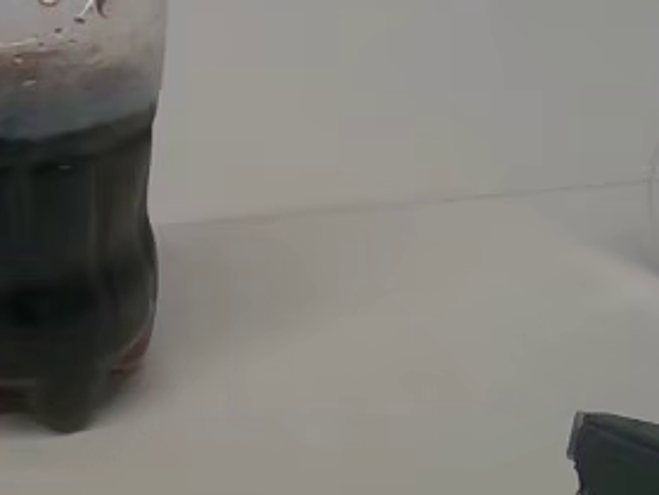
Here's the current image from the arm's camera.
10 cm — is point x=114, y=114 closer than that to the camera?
no
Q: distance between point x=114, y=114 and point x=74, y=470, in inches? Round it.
3 in
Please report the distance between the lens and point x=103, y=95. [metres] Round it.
0.18 m
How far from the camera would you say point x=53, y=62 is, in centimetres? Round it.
18 cm
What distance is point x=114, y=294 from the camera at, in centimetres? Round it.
20 cm
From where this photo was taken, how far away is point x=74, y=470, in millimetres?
193 mm
